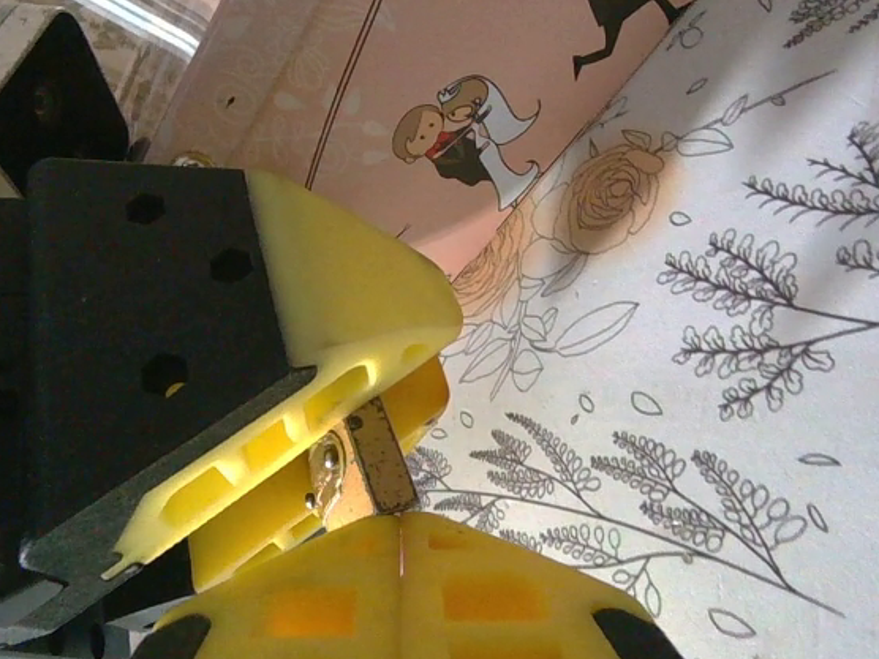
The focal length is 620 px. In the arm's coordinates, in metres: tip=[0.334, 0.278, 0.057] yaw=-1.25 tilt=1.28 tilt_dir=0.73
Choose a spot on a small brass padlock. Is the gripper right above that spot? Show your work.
Small brass padlock: pixel (354, 468)
Where the gripper would land: (399, 544)
Gap right in the picture ≈ -0.001 m
Gap up in the picture ≈ 0.010 m
Picture right, in the arm's axes = (cos(yaw), sin(yaw)) = (cos(-1.25), sin(-1.25)) = (0.315, -0.949)
Picture up, in the arm's axes = (-sin(yaw), cos(yaw)) = (0.949, 0.315)
Move = gap right × picture right + gap up × picture up = -0.001 × (0.315, -0.949) + 0.010 × (0.949, 0.315) = (0.009, 0.004) m
Goal = tip + move = (0.334, 0.278) + (0.009, 0.004) = (0.343, 0.282) m
Distance to move = √(0.009² + 0.004²) = 0.010 m
Lined up (within 0.02 m)? 0.010 < 0.02, so yes
